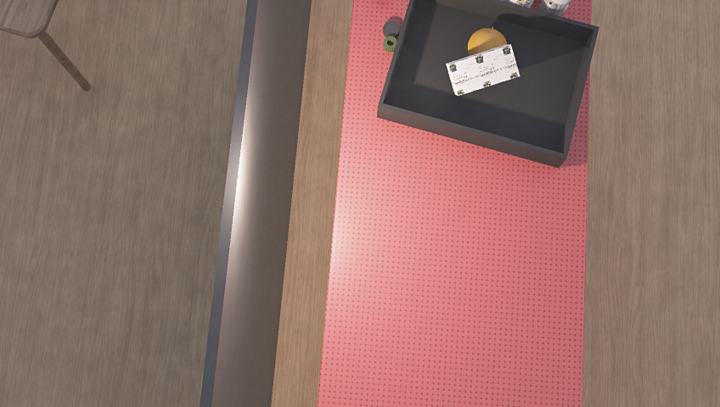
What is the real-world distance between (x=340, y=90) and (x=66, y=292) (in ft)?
3.399

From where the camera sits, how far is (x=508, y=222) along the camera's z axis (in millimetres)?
1830

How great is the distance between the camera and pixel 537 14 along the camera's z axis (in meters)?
1.856

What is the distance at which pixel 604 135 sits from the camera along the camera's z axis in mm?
2742

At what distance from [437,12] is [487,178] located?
38.9cm

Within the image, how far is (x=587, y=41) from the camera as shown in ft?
6.246

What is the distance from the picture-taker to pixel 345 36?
9.215 ft

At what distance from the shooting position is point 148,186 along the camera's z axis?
2695 mm

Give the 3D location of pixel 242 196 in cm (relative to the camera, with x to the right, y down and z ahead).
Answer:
(-22.0, -1.4, 164.2)

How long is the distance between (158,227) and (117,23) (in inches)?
27.07

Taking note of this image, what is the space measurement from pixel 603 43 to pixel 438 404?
60.35 inches

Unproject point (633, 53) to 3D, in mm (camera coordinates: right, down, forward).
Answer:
(874, -478, 2803)

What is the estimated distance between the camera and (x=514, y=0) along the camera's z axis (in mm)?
1852

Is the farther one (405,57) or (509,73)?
(405,57)

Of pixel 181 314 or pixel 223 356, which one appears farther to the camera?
pixel 181 314

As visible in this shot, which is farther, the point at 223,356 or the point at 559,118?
the point at 559,118

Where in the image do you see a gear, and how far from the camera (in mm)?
[390, 41], 1906 mm

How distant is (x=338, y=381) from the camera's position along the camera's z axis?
5.761 feet
